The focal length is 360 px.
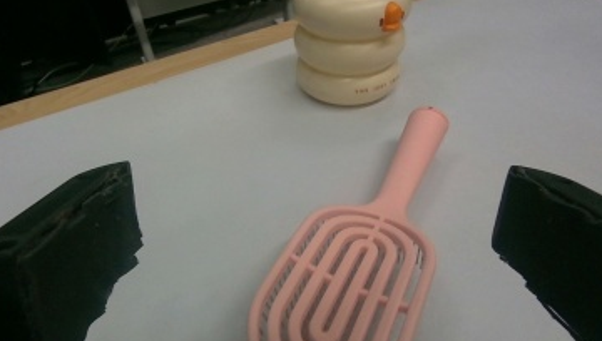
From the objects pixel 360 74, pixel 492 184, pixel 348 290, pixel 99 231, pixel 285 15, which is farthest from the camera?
pixel 285 15

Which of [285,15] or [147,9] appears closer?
[147,9]

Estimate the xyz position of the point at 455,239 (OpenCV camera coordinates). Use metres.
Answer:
(0.099, 0.045, 0.240)

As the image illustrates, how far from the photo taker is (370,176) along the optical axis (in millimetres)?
283

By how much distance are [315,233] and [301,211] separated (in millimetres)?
54

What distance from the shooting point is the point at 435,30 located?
1.534 ft

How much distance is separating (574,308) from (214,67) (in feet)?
1.337

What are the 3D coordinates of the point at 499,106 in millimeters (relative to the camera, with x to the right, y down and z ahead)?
(184, -60, 346)

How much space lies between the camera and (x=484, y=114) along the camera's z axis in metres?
0.337

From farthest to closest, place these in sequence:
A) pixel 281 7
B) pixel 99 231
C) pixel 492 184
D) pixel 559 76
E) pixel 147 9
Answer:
1. pixel 281 7
2. pixel 147 9
3. pixel 559 76
4. pixel 492 184
5. pixel 99 231

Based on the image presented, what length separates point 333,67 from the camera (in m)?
0.320

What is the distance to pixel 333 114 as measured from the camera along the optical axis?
344 mm

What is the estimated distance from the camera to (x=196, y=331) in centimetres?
20.0

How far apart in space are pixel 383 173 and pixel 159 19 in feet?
5.894

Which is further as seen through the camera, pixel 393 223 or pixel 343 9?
pixel 343 9

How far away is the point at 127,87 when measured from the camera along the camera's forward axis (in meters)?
0.430

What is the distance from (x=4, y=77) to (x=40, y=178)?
1.516 m

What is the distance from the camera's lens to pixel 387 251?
19.8cm

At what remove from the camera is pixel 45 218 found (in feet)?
0.201

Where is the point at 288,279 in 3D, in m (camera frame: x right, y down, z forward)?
(-0.007, 0.055, 0.183)

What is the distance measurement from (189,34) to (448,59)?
1.836 m

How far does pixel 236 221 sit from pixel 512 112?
26.5cm

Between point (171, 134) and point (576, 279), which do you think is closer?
point (576, 279)
